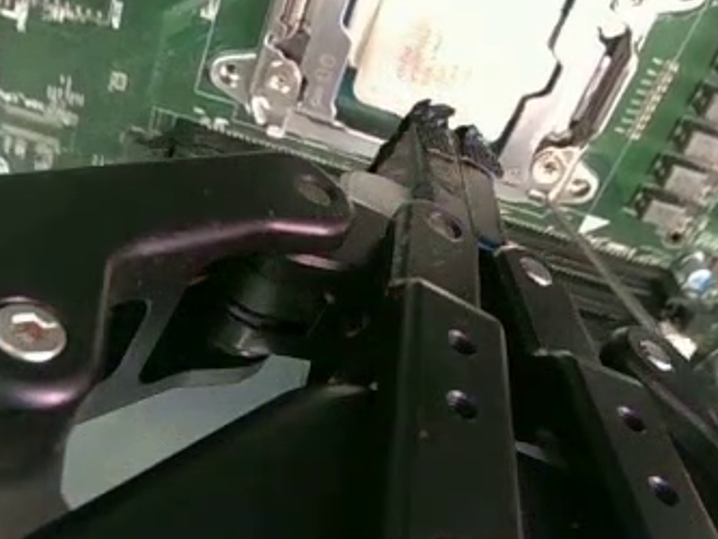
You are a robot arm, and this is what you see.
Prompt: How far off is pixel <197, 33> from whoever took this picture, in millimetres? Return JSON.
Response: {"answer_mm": 201}

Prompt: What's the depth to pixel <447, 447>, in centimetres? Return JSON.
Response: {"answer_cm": 7.6}

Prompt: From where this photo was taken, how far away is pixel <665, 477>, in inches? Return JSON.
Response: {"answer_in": 3.4}

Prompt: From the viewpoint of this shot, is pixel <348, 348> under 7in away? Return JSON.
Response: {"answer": true}

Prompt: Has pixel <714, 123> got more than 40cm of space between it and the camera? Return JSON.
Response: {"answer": false}

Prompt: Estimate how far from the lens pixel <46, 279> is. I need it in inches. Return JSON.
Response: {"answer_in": 3.0}

